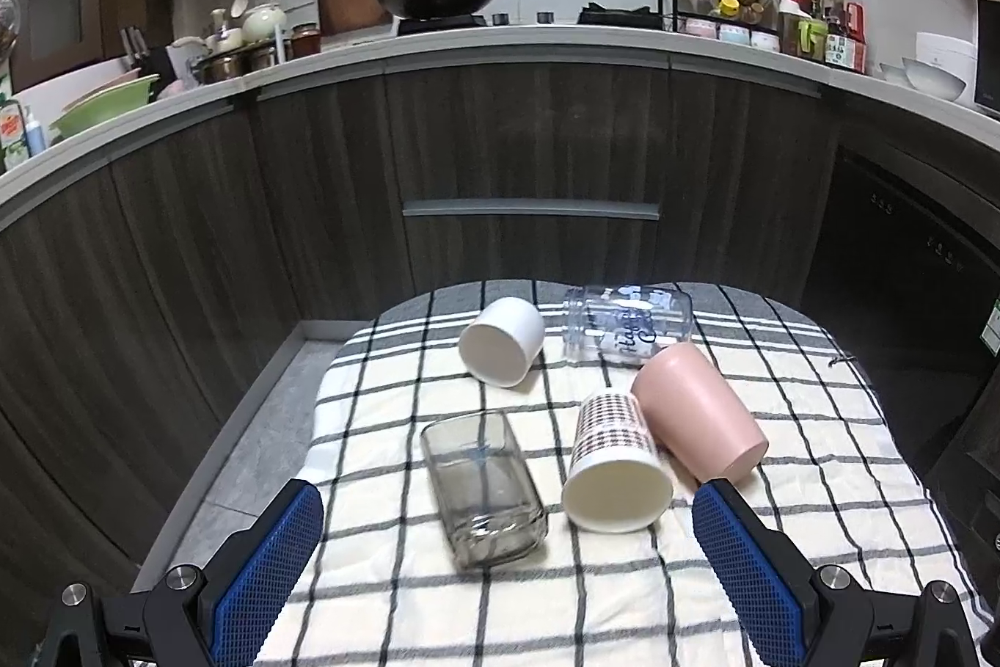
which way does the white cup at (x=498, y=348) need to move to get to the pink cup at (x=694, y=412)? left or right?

Right.

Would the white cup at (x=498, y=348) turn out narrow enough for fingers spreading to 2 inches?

No.

